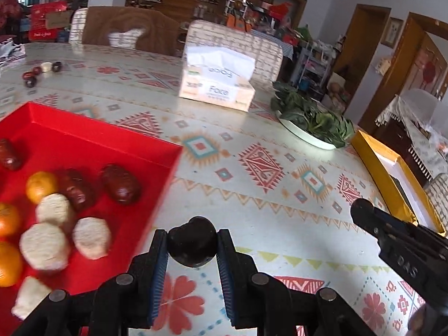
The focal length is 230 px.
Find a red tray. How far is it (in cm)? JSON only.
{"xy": [53, 141], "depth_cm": 24.4}
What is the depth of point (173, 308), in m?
0.152
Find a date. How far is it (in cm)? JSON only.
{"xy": [120, 184], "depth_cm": 19.4}
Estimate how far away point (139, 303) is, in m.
0.067
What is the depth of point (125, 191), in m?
0.193
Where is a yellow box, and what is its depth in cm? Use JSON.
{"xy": [366, 146], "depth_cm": 42.5}
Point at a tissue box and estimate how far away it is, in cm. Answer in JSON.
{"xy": [210, 85], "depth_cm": 38.0}
